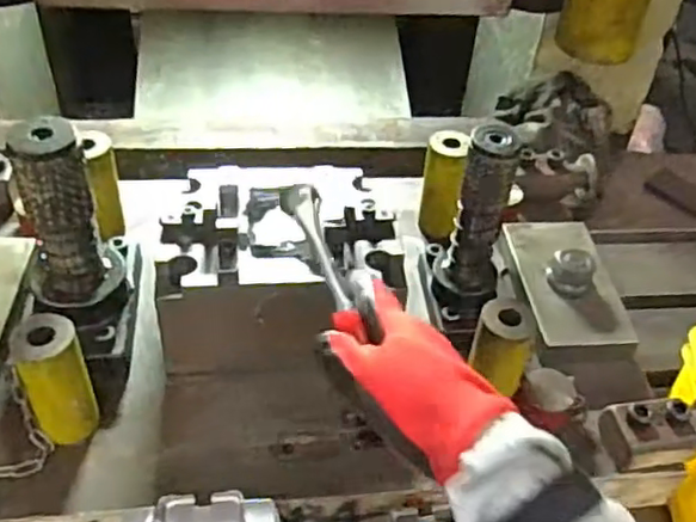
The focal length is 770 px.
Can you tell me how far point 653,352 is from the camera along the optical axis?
92.4 centimetres

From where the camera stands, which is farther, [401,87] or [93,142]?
[401,87]

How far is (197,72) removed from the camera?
131.7 centimetres

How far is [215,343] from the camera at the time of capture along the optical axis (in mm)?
604

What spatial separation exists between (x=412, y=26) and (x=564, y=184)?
2.472 ft

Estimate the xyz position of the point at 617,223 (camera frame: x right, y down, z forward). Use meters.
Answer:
(0.350, -0.047, 0.983)

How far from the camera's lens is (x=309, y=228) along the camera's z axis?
520 mm

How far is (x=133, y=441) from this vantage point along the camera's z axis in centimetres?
55.5

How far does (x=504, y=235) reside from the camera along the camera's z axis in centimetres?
71.6

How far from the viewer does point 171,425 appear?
22.27 inches

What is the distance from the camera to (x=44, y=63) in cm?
118.4

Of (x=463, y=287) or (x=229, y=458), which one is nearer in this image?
(x=229, y=458)

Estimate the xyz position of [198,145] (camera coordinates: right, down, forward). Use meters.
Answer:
(-0.182, -0.141, 0.956)

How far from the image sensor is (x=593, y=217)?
1005 millimetres

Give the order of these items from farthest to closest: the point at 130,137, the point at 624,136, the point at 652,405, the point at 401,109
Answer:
the point at 401,109
the point at 624,136
the point at 130,137
the point at 652,405

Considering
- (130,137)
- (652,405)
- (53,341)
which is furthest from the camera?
(130,137)

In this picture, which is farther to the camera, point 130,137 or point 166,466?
point 130,137

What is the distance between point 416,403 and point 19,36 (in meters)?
0.926

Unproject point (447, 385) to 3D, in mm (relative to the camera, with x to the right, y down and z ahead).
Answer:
(49, 62, 377)

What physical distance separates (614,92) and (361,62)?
486 millimetres

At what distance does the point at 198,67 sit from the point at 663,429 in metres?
1.024

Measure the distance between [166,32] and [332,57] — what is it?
0.286 metres

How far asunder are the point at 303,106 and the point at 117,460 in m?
0.846
